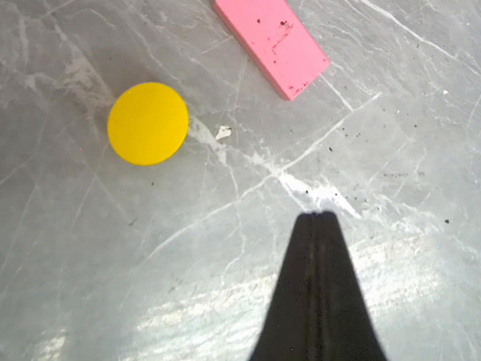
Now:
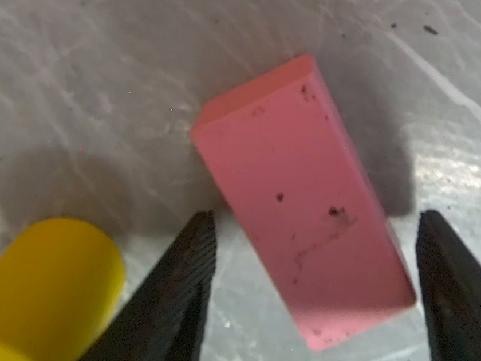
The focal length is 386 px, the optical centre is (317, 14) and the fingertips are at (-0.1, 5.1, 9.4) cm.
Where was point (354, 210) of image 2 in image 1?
[291, 21]
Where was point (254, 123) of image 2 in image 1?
out of view
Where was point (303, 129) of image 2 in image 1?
out of view
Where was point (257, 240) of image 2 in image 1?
[254, 44]
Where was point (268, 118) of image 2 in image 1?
out of view
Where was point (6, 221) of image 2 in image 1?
[113, 96]
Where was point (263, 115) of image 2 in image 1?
out of view
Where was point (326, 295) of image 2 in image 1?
[289, 67]
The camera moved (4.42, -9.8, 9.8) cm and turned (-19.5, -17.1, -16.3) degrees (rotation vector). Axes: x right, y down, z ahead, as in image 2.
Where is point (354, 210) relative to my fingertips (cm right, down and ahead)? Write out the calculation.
In image 1: (291, 21)
Lens distortion: small
Without the rotation = (291, 21) rotated by (19.5, 17.1, 16.3) degrees = (428, -107)
Disparity in y = -107 - 210 = -317 px
Pixels from centre = -107 - 14 = -121 px
Depth = (focal length * move down - pixels from centre * move ahead) / disparity = (386 * (-9.8) - (-121) * 9.8) / (-317) = (-3782.8 - (-1185.8)) / (-317) = -2597 / (-317) = 8.2 cm
Right of the camera ~ 0.8 cm
Down from the camera ~ 3.9 cm
From the fingertips = (right, down, depth) - fingertips = (0.8, 3.9, 8.2) - (-0.1, 5.1, 9.4) = (0.9, -1.2, -1.2) cm
Between the fingers? maybe
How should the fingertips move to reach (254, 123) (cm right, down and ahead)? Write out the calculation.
In image 1: out of view, so can't triangulate
Depth ~ 8.0 cm
Right of the camera ~ -1.3 cm
Down from the camera ~ 2.1 cm
From the fingertips = (right, down, depth) - fingertips = (-1.3, 2.1, 8.0) - (-0.1, 5.1, 9.4) = (-1.2, -3.0, -1.4) cm
Between the fingers? no
